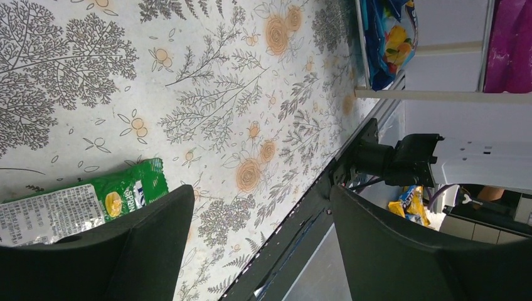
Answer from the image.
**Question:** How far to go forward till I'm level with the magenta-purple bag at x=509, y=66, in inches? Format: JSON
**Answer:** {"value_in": 8.8}

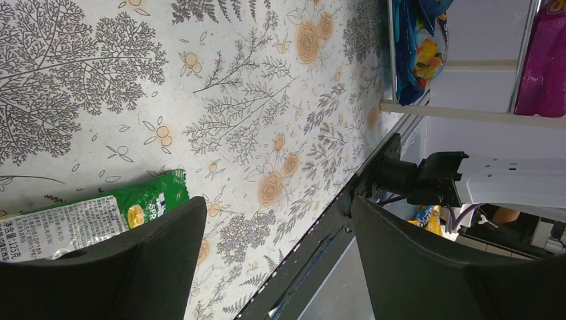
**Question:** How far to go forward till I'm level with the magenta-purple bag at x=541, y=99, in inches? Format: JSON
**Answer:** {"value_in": 8.4}

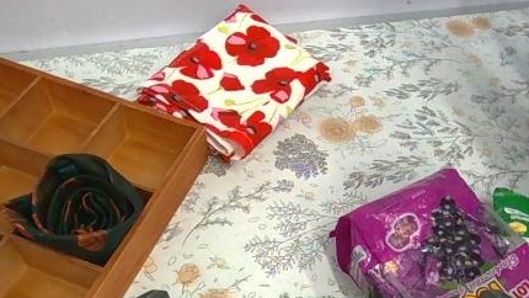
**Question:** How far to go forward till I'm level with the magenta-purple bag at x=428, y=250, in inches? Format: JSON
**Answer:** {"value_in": 7.7}

